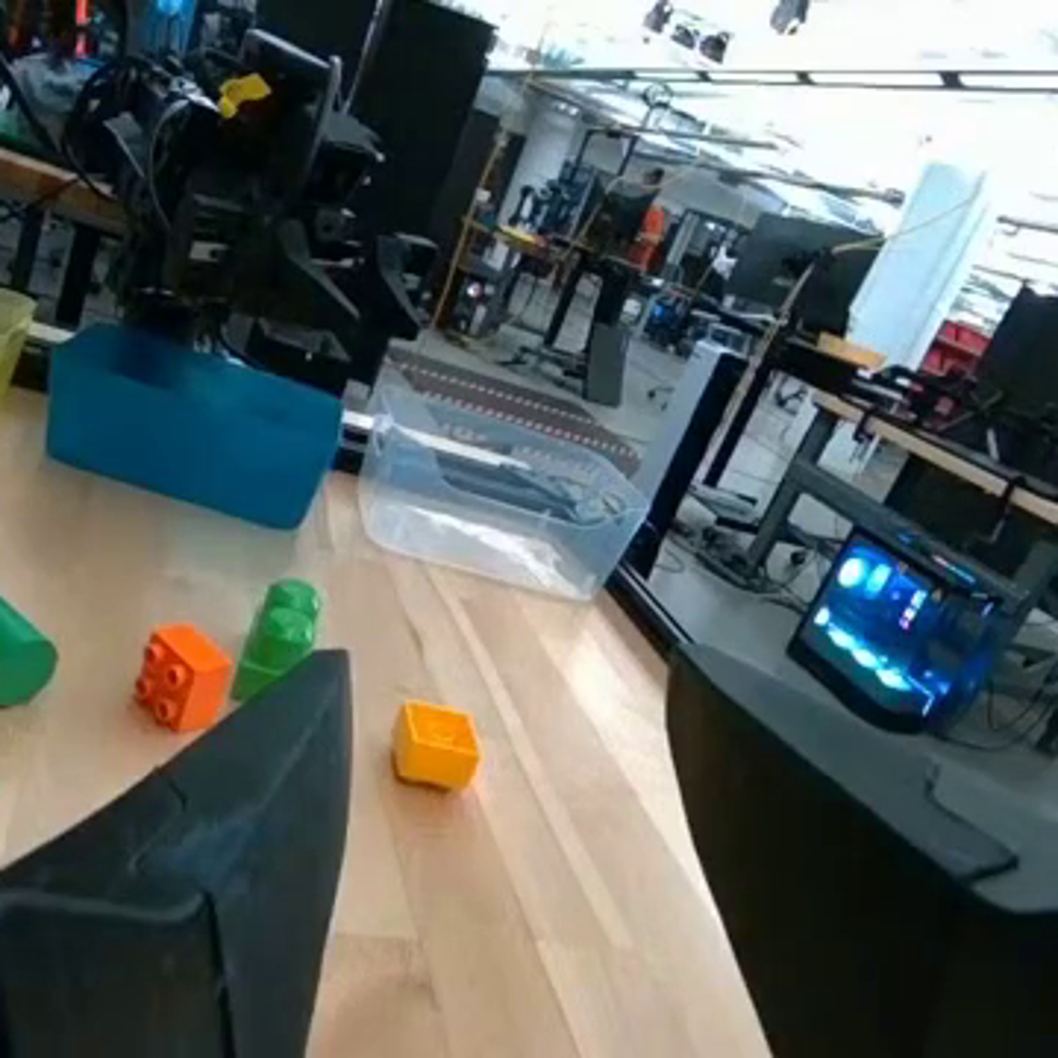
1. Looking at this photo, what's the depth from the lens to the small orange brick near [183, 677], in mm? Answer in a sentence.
Seen from the camera, the small orange brick near [183, 677] lies at a depth of 380 mm.
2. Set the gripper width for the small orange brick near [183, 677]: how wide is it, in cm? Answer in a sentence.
For the small orange brick near [183, 677], the width is 3.5 cm.
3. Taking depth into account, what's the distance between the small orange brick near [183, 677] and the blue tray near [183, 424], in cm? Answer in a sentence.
The distance from the small orange brick near [183, 677] to the blue tray near [183, 424] is 24.9 cm.
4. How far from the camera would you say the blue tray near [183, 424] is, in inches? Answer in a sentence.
Measured from the camera, the blue tray near [183, 424] is 23.2 in away.
